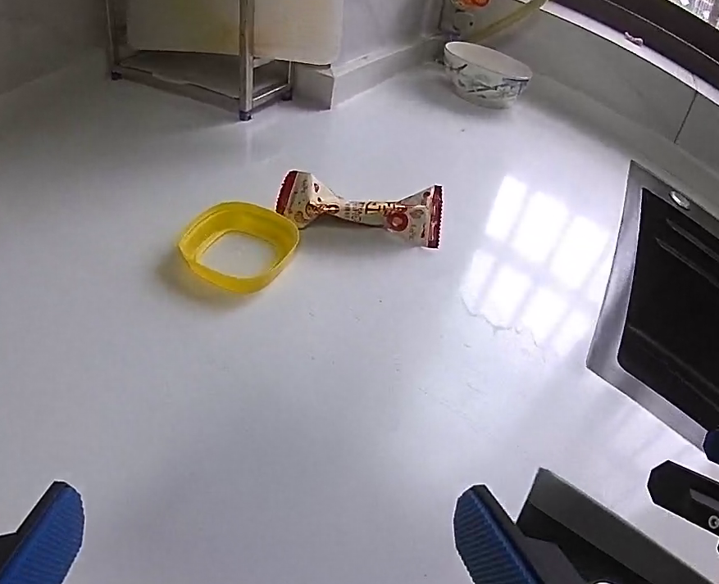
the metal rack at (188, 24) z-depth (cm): 45
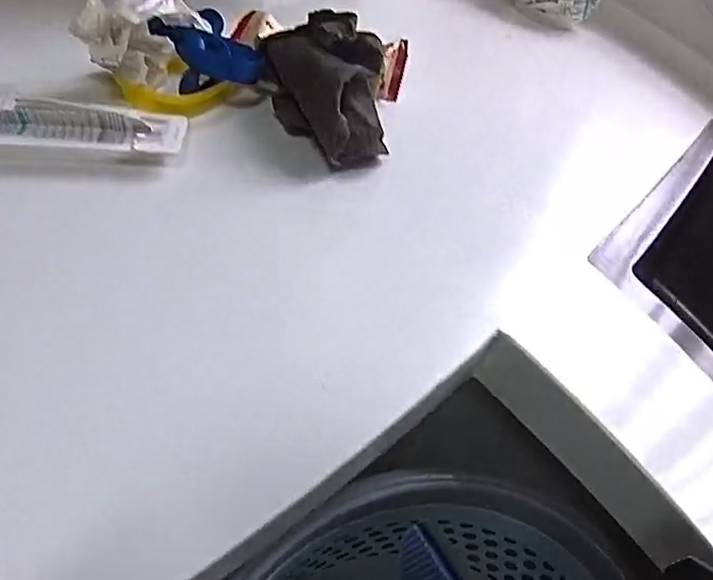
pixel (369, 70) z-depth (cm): 35
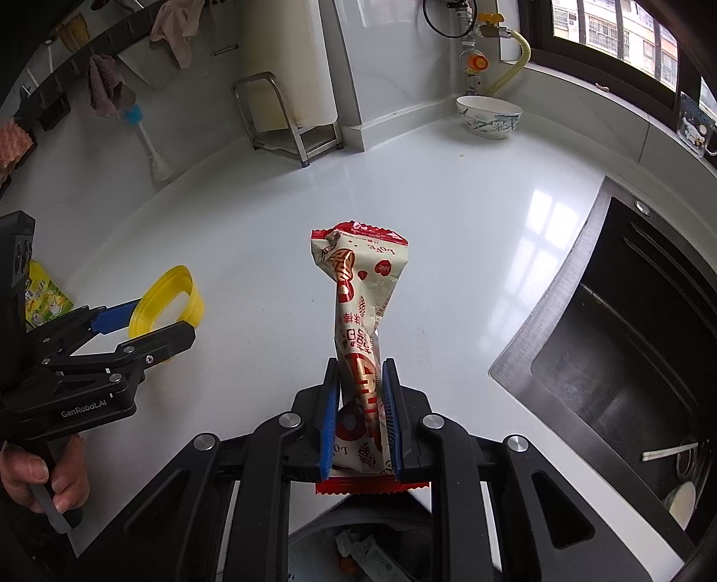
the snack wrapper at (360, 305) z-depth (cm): 11
